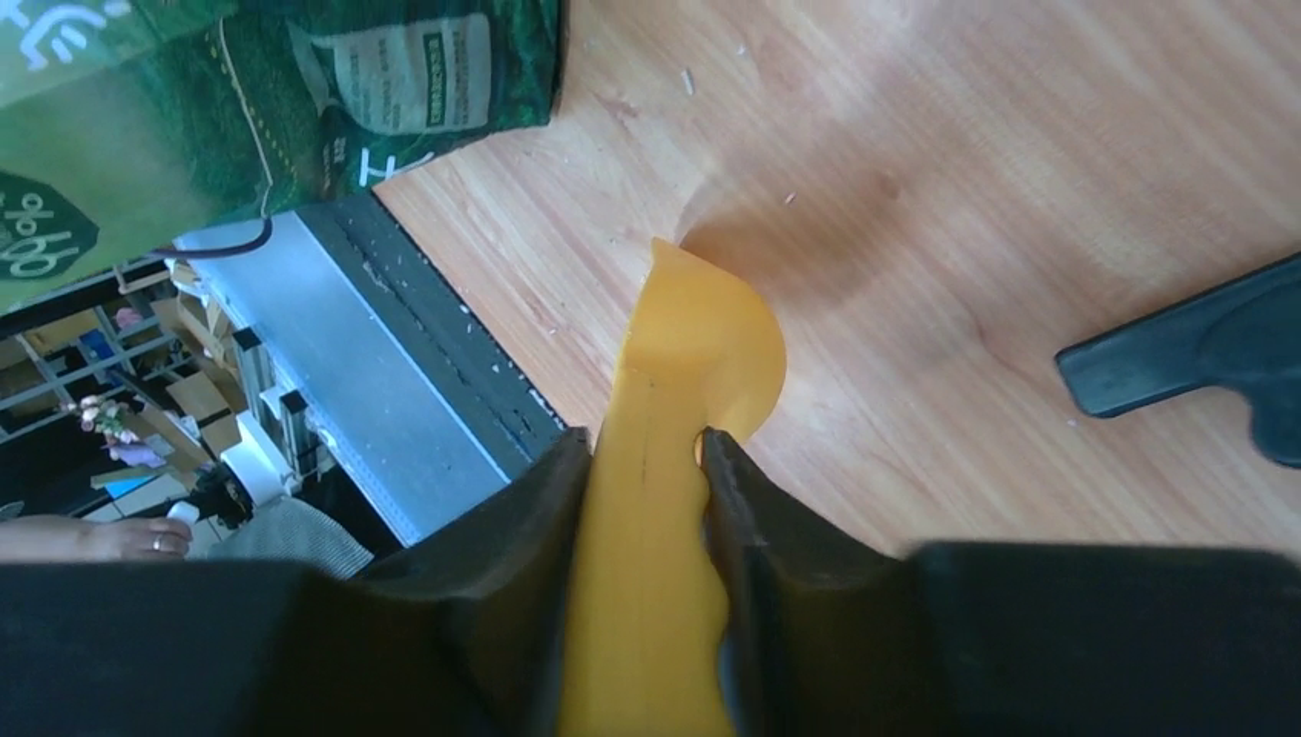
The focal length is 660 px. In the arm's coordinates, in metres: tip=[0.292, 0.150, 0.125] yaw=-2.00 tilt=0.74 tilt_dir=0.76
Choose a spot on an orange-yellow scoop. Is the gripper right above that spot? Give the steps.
Orange-yellow scoop: pixel (701, 360)
Where the gripper would land: (734, 353)
Gap right in the picture: about 0.002 m
Gap up in the picture: about 0.008 m
Picture right, in the arm's axes = (cos(yaw), sin(yaw)) = (cos(-2.00), sin(-2.00)) = (-0.416, -0.909)
Picture up, in the arm's axes = (-sin(yaw), cos(yaw)) = (0.909, -0.416)
Move = gap right * picture right + gap up * picture up = 0.002 * (-0.416, -0.909) + 0.008 * (0.909, -0.416) = (0.006, -0.005) m
Target = tip + move = (0.292, 0.150) + (0.006, -0.005) = (0.298, 0.145) m
Distance to move = sqrt(0.006^2 + (-0.005)^2) = 0.008 m
Lined up (within 0.02 m)? 0.008 < 0.02, so yes
